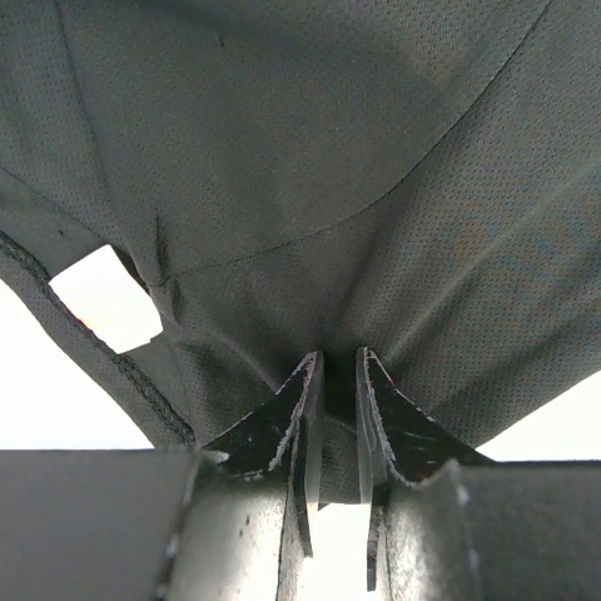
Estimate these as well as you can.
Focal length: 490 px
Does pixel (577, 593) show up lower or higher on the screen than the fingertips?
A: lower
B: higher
A
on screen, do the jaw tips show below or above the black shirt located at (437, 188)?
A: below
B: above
A
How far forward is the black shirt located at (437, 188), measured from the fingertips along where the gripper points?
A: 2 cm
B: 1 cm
A
